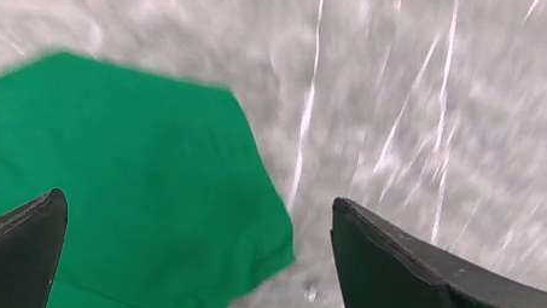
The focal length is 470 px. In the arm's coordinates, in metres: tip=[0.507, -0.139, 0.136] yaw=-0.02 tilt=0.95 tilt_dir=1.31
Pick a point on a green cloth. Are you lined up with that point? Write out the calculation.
Green cloth: pixel (181, 226)
Going straight down, the gripper lands at: (141, 187)
Gap right in the image ≈ 0.022 m
Gap up in the image ≈ -0.022 m
Image right, in the arm's axes = (cos(yaw), sin(yaw)) = (cos(-0.02), sin(-0.02)) = (1.000, -0.020)
Image up, in the arm's axes = (-sin(yaw), cos(yaw)) = (0.020, 1.000)
Move = gap right · image right + gap up · image up = 0.022 · (1.000, -0.020) + (-0.022) · (0.020, 1.000) = (0.022, -0.022) m
Target = tip + move = (0.507, -0.139) + (0.022, -0.022) = (0.529, -0.161) m
Length of the move = √(0.022² + (-0.022)²) = 0.031 m
Lined up (within 0.02 m)? 0.031 ≥ 0.02, so no
